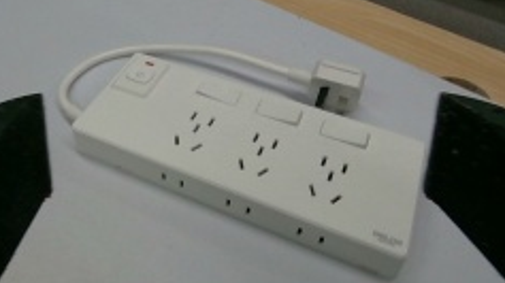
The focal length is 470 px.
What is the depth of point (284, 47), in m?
0.397
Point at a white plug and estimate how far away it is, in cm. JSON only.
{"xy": [337, 79], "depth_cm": 32.1}
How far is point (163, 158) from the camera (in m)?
0.285
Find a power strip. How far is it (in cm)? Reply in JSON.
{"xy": [312, 175], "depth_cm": 27.3}
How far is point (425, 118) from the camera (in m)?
0.338
